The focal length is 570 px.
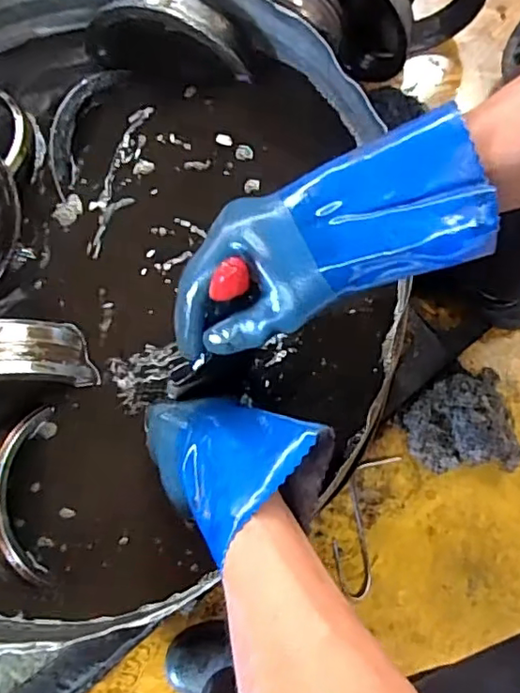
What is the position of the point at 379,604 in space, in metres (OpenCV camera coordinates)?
(0.170, 0.355, 0.755)

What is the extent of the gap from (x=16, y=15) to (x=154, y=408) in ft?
1.355

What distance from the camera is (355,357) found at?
491 millimetres

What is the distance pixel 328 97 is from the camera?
0.553 m

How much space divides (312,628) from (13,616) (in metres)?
0.296

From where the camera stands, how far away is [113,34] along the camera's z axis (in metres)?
0.579

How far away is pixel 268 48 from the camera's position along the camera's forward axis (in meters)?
0.579

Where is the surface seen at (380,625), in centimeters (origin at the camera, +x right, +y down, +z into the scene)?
(17.1, 38.4, 75.2)

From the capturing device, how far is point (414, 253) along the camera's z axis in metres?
0.333

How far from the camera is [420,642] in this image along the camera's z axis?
2.417 feet

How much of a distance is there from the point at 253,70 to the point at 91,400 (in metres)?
0.347

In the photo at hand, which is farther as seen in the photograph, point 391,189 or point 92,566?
point 92,566

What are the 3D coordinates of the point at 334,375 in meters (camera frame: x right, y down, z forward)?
(0.069, 0.027, 0.493)

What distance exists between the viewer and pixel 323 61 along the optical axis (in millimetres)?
516

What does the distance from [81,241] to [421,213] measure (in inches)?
13.22

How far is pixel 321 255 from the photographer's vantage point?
34.4 cm

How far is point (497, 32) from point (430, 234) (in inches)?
35.17

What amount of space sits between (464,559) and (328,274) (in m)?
0.583

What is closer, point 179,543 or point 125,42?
point 179,543

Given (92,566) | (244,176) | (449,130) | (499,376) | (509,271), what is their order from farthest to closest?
(499,376) > (509,271) > (244,176) > (92,566) > (449,130)

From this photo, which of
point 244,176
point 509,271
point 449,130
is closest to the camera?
point 449,130

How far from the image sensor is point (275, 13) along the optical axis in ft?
1.740
